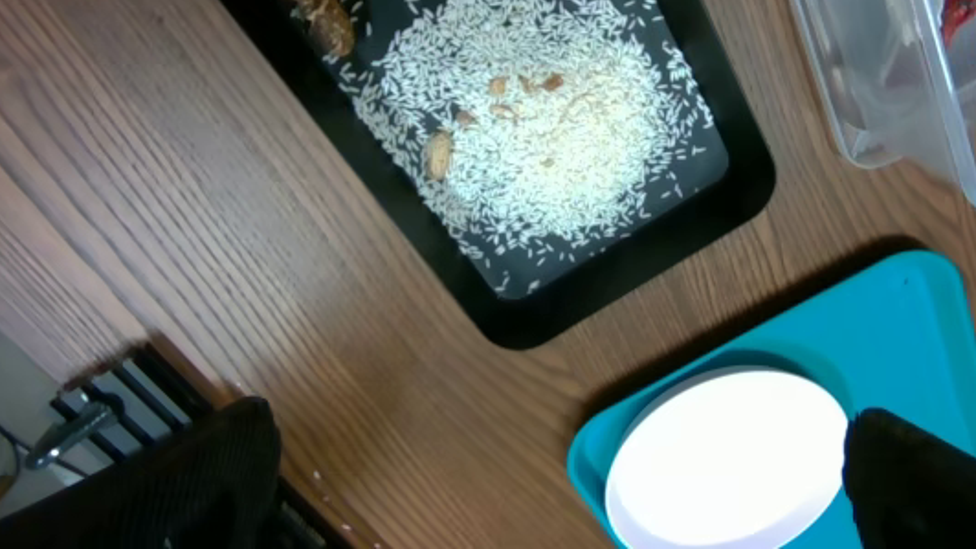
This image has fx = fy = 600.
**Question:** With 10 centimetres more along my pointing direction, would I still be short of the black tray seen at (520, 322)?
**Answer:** Yes.

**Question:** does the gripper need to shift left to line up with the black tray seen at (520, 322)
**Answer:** Yes.

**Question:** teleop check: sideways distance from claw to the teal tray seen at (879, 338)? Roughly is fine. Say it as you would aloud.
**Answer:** Right: twenty-three centimetres.

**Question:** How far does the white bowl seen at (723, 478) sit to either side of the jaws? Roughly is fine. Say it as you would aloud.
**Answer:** Right: twelve centimetres.

